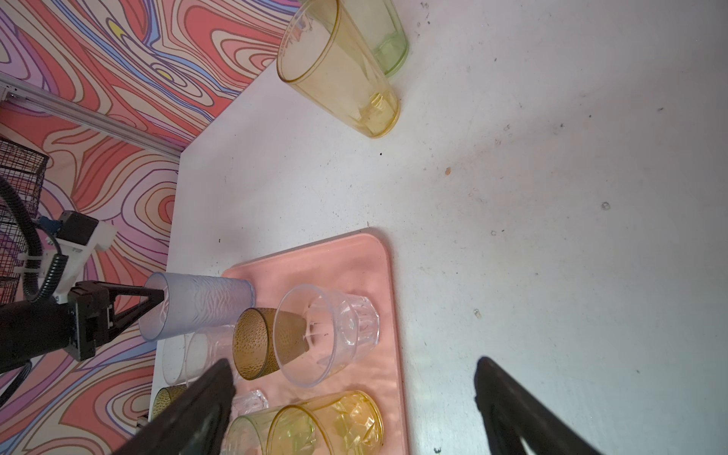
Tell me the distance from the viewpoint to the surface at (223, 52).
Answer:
Roughly 58.2cm.
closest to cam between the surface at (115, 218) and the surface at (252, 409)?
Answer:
The surface at (252, 409).
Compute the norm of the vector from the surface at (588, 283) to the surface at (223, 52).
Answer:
Roughly 73.6cm.
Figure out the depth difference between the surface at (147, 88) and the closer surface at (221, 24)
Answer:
Roughly 12.7cm.
